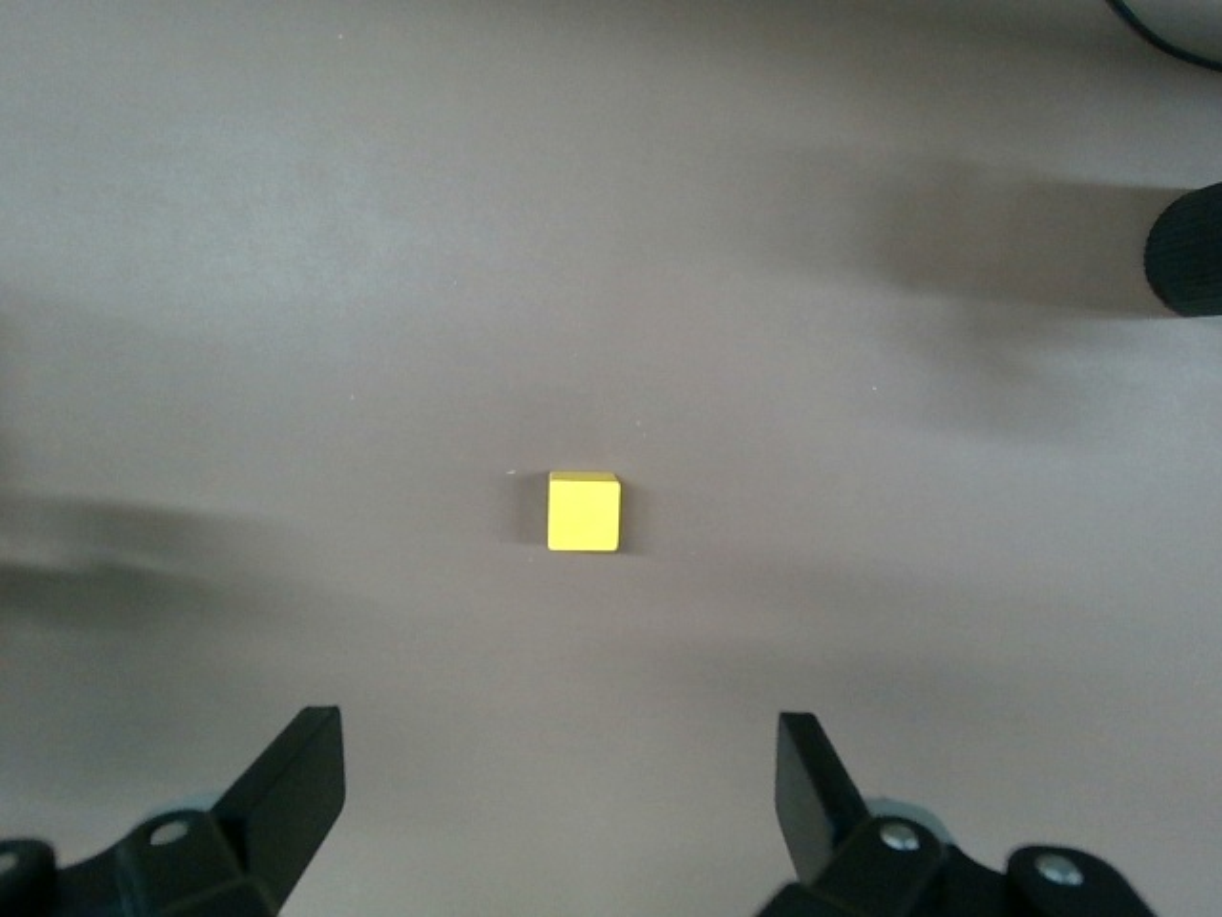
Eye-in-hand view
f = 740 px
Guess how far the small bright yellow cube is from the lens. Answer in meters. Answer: 0.519 metres
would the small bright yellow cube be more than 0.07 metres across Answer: no
